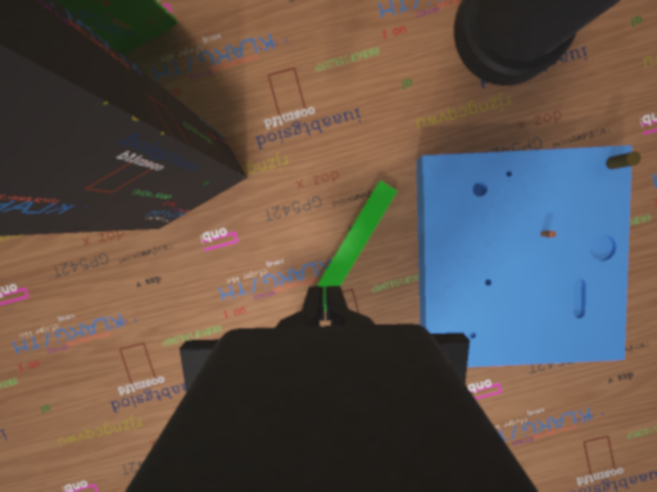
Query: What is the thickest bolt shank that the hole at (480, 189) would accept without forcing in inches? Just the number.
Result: 0.5
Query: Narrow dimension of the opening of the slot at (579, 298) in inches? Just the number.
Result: 0.4
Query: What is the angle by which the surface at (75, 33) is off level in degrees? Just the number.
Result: 90
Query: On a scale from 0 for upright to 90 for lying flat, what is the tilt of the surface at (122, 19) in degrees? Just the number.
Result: 26
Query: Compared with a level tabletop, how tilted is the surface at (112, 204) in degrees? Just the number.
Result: 90
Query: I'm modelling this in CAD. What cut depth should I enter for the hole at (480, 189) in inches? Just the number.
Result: 0.3
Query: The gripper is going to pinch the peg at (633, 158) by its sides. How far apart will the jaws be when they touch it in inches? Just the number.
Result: 0.4
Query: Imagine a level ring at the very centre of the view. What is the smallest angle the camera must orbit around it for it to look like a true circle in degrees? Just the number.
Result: 5
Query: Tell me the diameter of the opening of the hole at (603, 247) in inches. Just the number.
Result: 0.8
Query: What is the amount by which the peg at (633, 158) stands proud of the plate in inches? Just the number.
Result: 0.6
